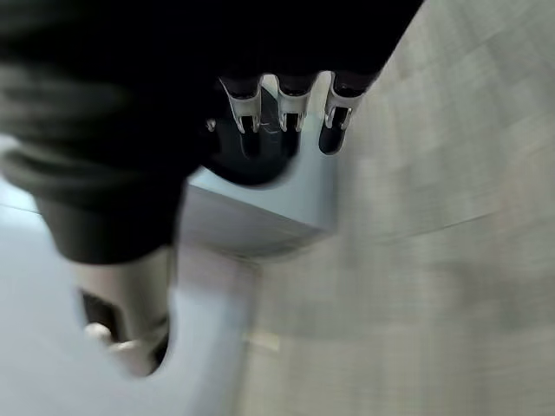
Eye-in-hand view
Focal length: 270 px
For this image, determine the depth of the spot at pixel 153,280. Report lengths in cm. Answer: 15.0
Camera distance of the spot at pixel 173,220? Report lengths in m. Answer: 0.133
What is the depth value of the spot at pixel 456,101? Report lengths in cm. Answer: 67.6
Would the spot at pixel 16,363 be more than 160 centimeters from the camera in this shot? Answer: no
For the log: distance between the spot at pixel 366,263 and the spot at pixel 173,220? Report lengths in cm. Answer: 70.9
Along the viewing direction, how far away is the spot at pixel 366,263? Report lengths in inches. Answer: 29.5
